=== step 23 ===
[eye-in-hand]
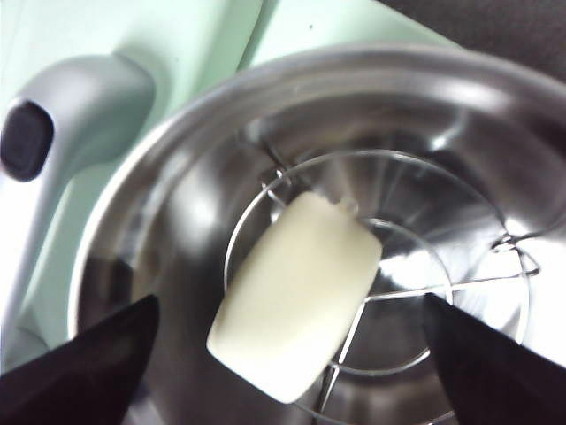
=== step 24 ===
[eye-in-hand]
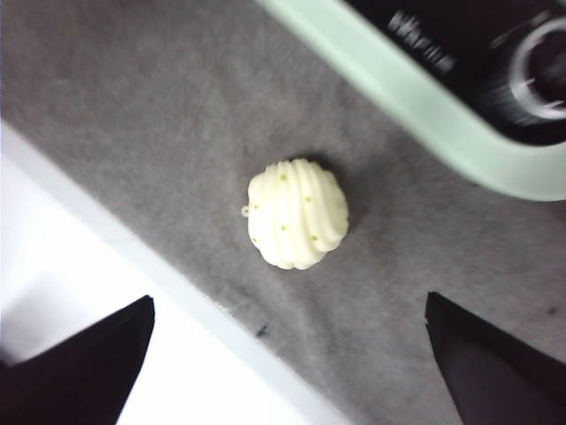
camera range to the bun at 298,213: 20 cm
